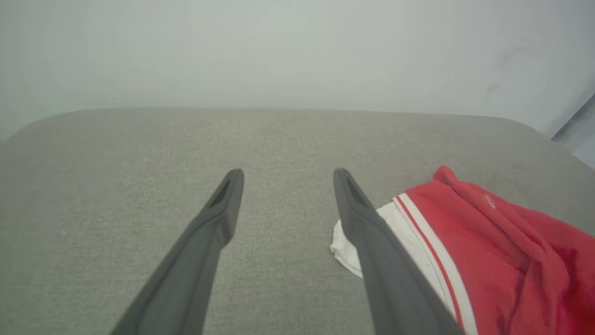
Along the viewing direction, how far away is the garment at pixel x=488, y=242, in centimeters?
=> about 20.4 centimeters
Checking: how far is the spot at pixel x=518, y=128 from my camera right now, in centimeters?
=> about 52.7 centimeters
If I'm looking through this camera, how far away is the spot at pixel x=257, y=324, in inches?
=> about 7.0 inches
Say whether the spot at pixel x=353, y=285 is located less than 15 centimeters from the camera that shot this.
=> nope
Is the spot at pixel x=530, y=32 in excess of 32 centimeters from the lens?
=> yep
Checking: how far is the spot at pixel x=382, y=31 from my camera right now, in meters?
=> about 0.529 meters
